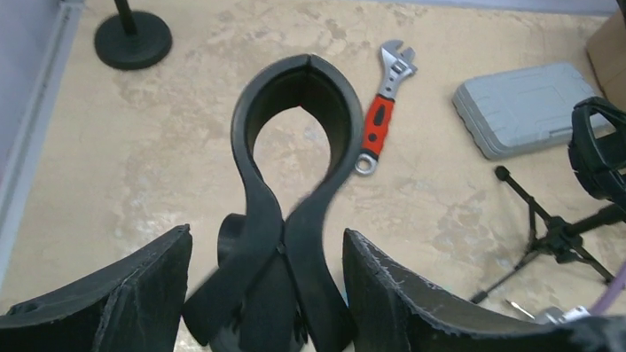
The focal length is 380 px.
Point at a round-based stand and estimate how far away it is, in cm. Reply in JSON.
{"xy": [126, 51], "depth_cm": 53.4}
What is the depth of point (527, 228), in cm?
49.1
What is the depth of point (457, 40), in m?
0.639
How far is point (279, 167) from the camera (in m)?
0.493
